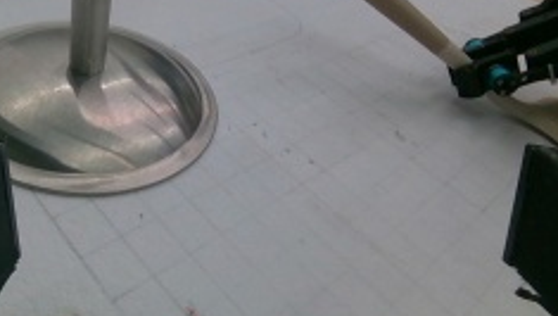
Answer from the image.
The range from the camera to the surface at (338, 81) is 36.6 centimeters.
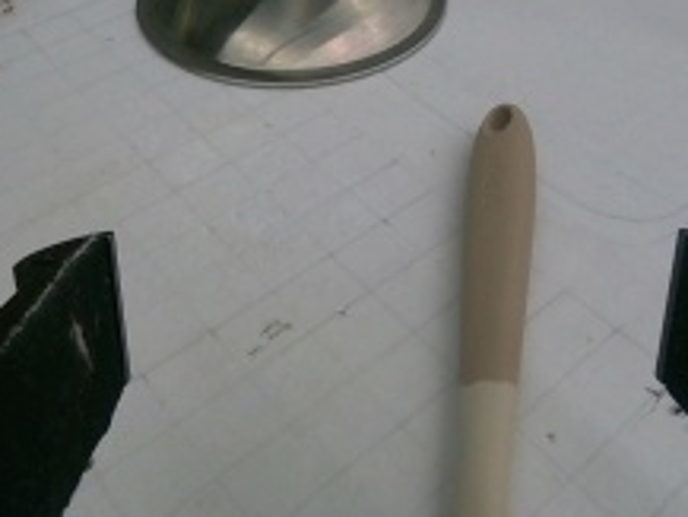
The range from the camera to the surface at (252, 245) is 23.0 centimeters.
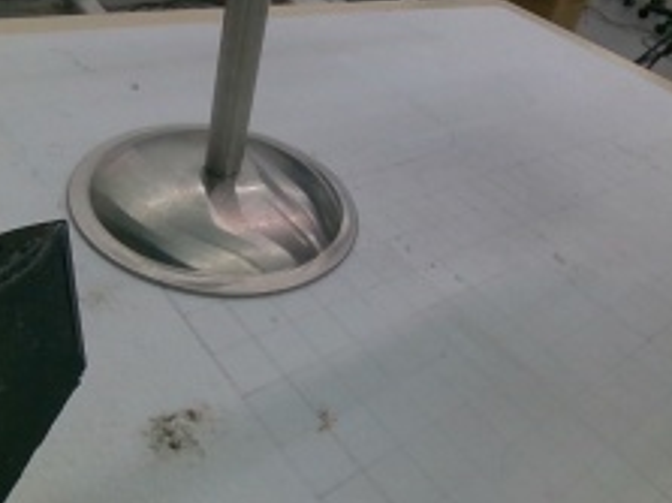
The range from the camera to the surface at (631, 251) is 40.3 centimeters.
